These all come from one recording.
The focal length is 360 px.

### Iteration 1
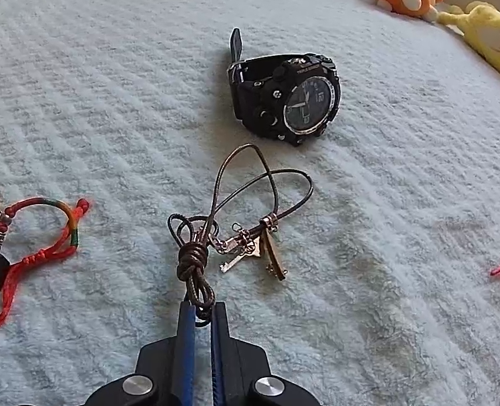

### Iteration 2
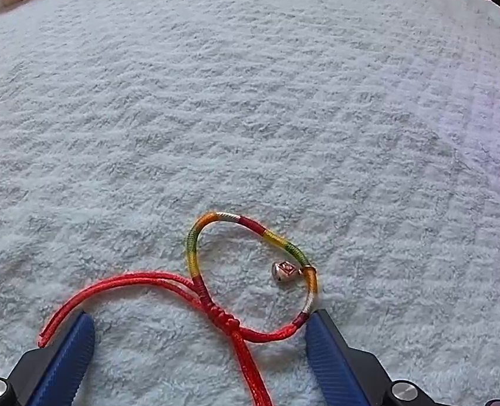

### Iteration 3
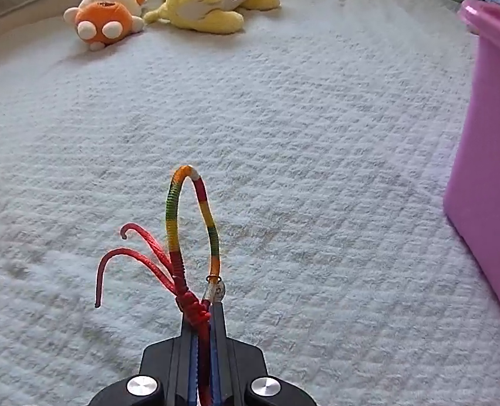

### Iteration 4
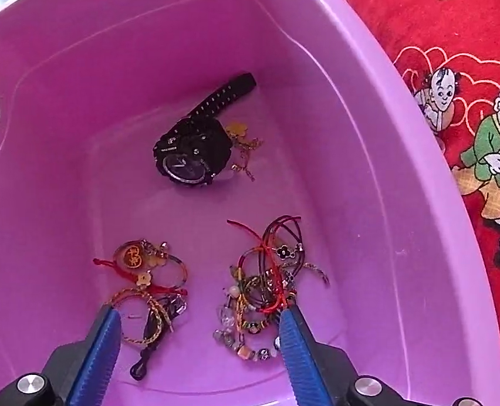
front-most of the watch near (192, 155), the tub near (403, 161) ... the tub
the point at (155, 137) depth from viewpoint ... 35.3 cm
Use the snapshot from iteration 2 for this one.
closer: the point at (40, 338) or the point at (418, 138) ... the point at (40, 338)
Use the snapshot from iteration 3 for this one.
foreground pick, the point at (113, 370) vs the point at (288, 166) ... the point at (113, 370)
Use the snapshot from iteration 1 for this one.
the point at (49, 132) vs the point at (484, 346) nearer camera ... the point at (484, 346)
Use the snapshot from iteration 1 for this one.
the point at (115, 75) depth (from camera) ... 24.1 cm
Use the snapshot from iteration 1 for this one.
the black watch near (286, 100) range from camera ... 19.2 cm
